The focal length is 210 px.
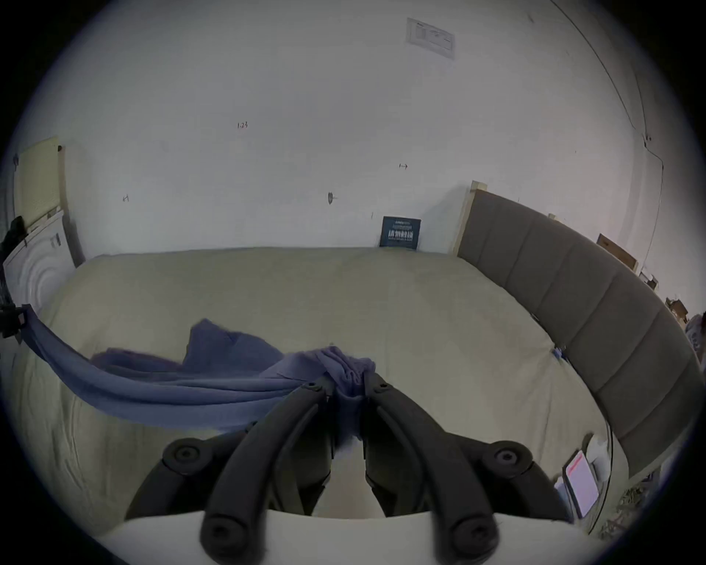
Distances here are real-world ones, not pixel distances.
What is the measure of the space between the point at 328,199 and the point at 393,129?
0.368 metres

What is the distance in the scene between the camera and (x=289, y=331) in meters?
0.397

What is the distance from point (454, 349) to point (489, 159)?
90.3 cm

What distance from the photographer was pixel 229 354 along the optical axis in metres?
0.314

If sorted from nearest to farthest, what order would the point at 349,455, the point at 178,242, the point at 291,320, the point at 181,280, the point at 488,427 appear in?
the point at 349,455 < the point at 488,427 < the point at 291,320 < the point at 181,280 < the point at 178,242

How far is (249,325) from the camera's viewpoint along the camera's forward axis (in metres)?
0.395

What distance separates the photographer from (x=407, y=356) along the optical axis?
368mm

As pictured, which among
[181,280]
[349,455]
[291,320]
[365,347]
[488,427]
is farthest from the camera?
[181,280]

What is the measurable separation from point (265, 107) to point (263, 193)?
324 mm

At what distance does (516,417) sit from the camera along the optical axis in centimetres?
24.2

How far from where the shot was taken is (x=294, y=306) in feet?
1.524

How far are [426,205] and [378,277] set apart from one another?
0.445 meters

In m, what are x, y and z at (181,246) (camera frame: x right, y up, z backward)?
(-0.735, 0.158, -0.693)

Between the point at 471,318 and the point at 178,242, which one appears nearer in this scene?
the point at 471,318

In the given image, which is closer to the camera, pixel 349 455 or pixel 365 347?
pixel 349 455

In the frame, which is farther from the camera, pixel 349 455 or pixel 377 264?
pixel 377 264

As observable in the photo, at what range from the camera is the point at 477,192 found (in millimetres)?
722

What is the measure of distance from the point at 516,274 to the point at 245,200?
973 millimetres

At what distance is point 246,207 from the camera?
0.692 meters

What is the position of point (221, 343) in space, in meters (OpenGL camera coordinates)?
(-0.245, -0.114, -0.331)

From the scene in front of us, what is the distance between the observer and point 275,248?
746 mm

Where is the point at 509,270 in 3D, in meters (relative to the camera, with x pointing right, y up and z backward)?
(0.516, 0.042, -0.563)

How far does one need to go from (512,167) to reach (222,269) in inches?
53.58
